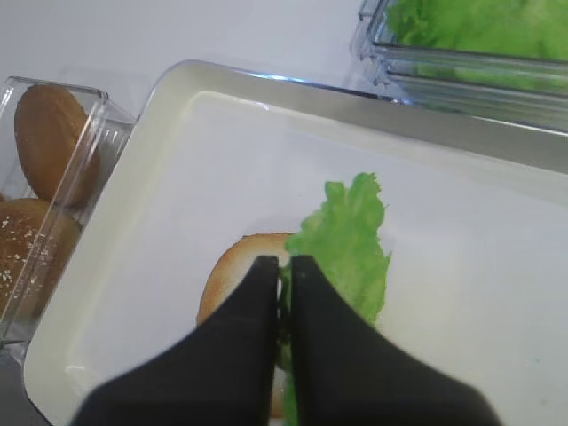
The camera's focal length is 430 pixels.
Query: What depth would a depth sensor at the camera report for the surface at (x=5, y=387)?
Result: 32.9 centimeters
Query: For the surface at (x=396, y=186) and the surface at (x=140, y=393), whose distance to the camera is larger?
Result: the surface at (x=396, y=186)
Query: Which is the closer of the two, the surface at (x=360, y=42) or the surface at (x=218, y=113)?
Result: the surface at (x=360, y=42)
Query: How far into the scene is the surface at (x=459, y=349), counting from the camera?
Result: 20.0 centimeters
